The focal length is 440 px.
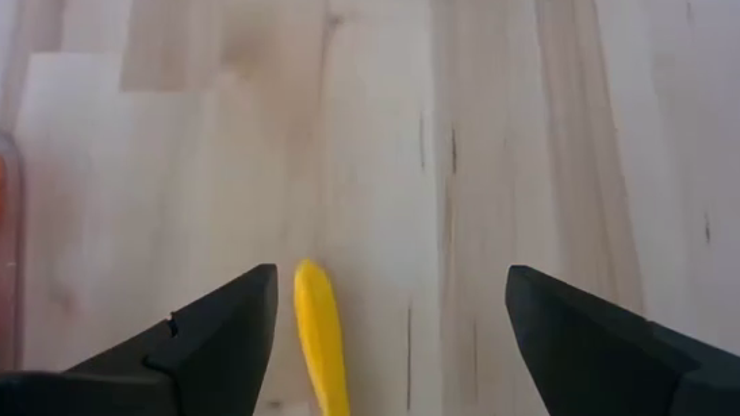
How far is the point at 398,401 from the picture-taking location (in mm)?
154

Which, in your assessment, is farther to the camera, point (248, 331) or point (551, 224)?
point (551, 224)

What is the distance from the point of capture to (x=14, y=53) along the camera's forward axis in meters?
0.19

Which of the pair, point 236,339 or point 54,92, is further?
point 54,92

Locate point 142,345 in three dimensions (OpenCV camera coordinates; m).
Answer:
(-0.034, 0.020, 0.064)

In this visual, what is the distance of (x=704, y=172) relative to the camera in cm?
17.0

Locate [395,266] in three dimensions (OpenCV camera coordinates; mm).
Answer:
(9, 22, 165)

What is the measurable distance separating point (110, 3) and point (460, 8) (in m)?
0.16

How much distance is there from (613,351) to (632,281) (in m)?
0.11

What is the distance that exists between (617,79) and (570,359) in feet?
0.47

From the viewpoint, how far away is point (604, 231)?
166 millimetres

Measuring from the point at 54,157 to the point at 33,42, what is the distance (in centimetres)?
5.9

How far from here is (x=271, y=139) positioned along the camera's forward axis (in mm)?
177

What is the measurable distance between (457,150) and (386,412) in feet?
0.33

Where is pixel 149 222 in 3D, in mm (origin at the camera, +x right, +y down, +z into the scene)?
(-88, 6, 171)

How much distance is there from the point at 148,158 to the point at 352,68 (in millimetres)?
93

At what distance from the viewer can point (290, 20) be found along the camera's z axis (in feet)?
0.62

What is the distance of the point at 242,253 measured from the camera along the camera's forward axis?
167 millimetres

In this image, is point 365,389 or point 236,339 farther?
point 365,389

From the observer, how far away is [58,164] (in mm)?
177

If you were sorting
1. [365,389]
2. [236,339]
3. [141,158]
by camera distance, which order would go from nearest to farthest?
[236,339] < [365,389] < [141,158]

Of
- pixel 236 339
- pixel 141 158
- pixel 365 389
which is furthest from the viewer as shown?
pixel 141 158

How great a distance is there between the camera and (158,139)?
0.18 m
